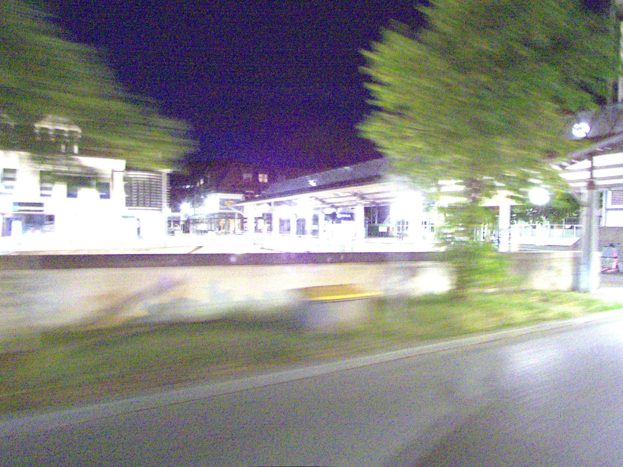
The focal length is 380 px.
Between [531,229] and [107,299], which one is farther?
[531,229]

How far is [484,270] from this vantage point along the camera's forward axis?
7.10 m

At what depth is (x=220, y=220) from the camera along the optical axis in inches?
2697

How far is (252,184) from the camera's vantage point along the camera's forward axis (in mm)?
60231

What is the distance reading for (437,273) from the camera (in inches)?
344

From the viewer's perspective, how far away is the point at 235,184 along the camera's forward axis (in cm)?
5885

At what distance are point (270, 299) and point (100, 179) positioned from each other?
142 inches

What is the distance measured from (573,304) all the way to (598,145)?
5.53 m

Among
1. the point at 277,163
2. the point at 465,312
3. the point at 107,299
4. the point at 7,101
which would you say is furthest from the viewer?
the point at 277,163

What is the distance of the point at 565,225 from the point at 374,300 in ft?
159

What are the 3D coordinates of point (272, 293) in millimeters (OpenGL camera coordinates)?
(-695, -1020, -6752)

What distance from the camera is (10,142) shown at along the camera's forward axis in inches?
141

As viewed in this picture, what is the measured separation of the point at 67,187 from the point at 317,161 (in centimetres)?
6956

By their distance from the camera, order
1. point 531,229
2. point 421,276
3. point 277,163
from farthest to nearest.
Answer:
point 277,163
point 531,229
point 421,276

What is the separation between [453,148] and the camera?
267 inches

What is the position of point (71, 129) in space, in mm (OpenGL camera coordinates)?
(-2225, 930, -3477)

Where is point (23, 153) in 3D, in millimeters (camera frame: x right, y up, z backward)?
(-2647, 709, -3423)

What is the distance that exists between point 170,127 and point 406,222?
7564 centimetres

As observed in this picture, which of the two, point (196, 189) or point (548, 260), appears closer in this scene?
point (548, 260)

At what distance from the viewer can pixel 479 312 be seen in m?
6.66

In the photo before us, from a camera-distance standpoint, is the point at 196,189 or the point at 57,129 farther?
the point at 196,189

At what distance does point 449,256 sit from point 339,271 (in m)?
2.21

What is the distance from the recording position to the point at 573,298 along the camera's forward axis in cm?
876
